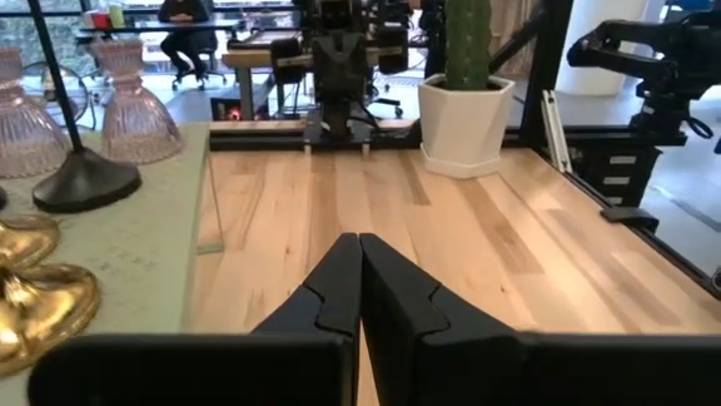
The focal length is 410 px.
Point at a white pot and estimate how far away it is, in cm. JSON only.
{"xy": [463, 115], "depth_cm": 61.8}
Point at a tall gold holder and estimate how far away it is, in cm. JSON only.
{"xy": [26, 307], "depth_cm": 16.9}
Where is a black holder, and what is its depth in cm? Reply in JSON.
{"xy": [93, 181], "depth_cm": 27.4}
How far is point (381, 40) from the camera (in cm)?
58.1
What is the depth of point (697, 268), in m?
0.439
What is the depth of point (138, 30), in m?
4.222
